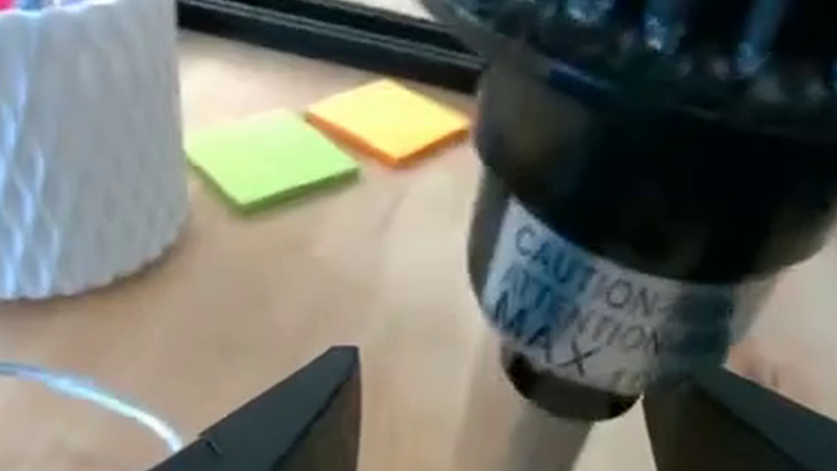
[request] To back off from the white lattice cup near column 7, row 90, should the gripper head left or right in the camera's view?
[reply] right
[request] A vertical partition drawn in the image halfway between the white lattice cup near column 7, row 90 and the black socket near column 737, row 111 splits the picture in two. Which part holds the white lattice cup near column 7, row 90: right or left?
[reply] left
